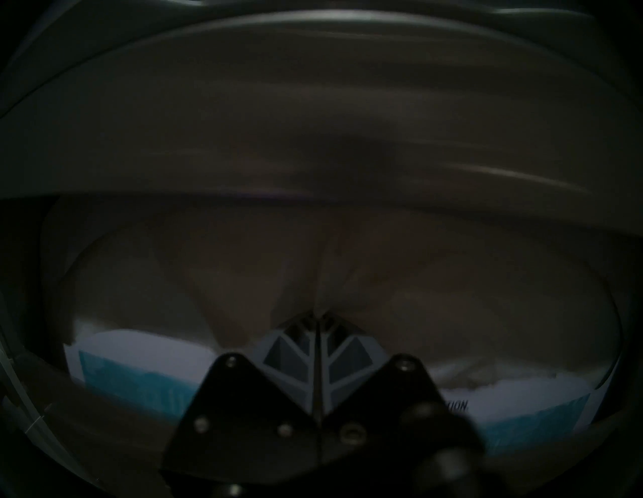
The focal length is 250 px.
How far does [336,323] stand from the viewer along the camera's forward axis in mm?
103

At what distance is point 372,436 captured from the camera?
5.1cm

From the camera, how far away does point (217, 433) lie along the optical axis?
51 mm

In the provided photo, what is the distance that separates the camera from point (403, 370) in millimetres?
71

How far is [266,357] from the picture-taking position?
8.1 centimetres

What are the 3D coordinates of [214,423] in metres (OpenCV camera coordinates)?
(-0.025, 0.044, 0.054)

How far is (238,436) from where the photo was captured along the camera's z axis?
5.1 centimetres

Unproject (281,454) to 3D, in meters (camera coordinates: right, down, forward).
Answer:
(-0.008, 0.045, 0.047)

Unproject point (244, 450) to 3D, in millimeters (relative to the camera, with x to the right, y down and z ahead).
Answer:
(-16, 45, 48)

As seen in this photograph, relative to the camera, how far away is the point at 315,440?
0.166 feet

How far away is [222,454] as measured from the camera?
0.151 ft

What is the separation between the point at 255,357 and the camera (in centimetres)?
8.1
